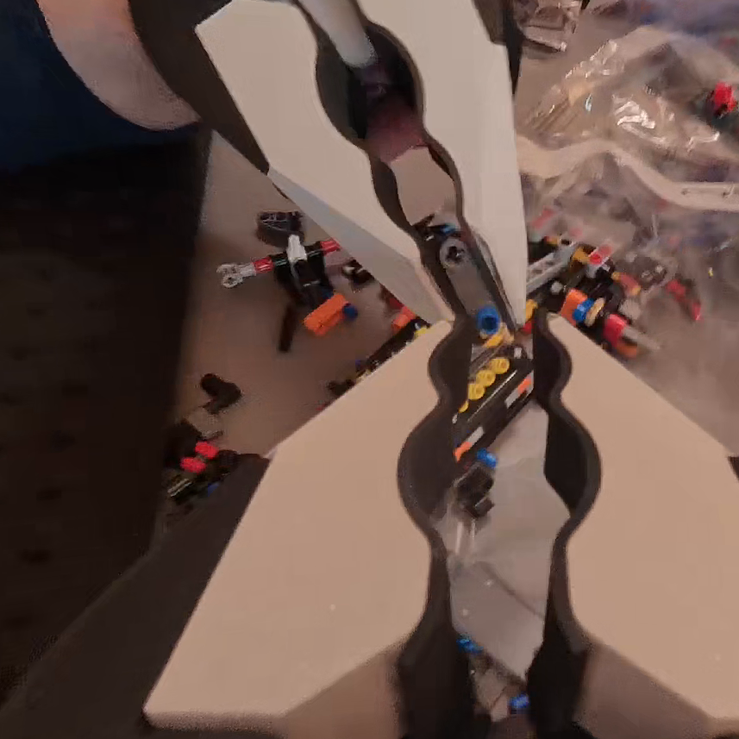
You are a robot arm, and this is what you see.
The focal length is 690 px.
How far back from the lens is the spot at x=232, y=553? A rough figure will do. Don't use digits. Eight centimetres
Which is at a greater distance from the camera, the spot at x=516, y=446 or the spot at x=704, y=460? The spot at x=516, y=446
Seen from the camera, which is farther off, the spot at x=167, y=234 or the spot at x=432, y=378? The spot at x=167, y=234
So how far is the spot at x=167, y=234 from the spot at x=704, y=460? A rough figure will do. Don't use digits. Thirty centimetres
